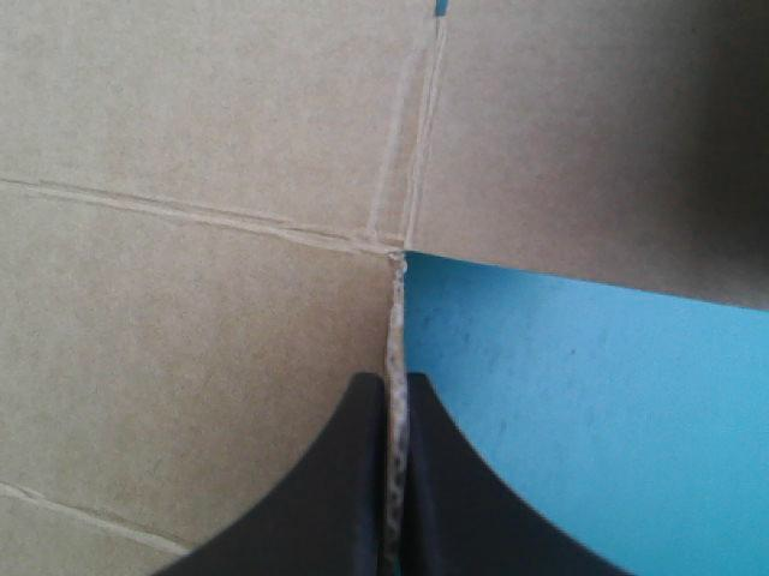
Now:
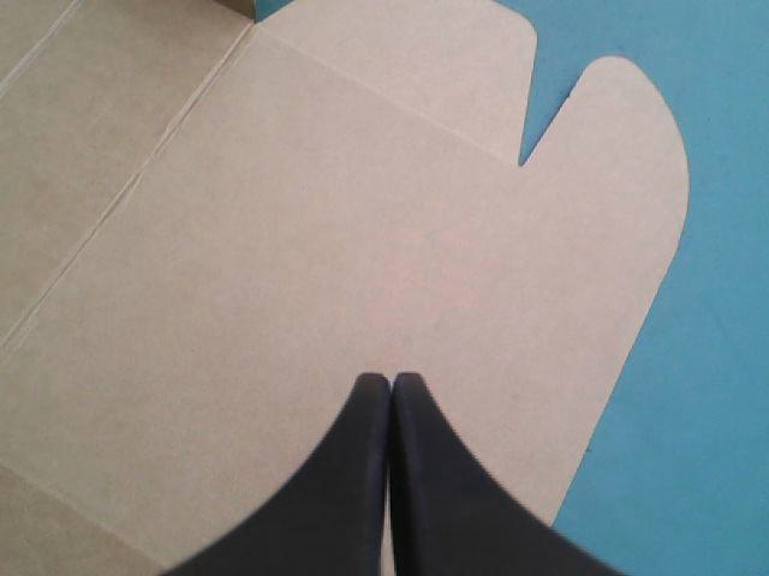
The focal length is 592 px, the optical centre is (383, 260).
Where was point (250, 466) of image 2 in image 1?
out of view
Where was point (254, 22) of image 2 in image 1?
out of view
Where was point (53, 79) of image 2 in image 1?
out of view
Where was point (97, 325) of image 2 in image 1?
out of view
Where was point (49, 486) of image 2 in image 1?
out of view
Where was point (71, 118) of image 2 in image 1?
out of view
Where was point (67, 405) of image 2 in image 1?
out of view
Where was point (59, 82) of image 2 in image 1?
out of view
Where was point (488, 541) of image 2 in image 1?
on the gripper
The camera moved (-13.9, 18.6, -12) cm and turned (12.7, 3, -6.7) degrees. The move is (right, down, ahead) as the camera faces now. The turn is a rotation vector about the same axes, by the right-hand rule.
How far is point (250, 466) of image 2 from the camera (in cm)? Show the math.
In image 1: out of view, so can't triangulate
Depth ≈ 29.7 cm
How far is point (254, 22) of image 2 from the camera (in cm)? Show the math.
In image 1: out of view, so can't triangulate
Depth ≈ 36.6 cm
